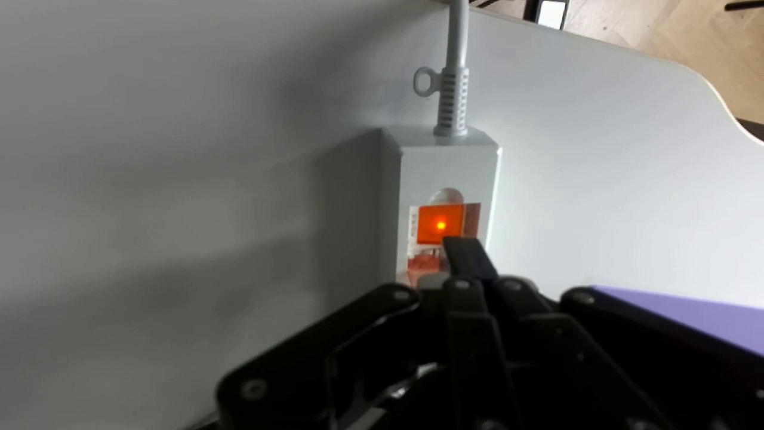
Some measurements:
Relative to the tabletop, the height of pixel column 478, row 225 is 4.1 centimetres.
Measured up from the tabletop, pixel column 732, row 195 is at 0.0 centimetres.
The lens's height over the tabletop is 21.1 centimetres.
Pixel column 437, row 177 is 4.1 centimetres above the tabletop.
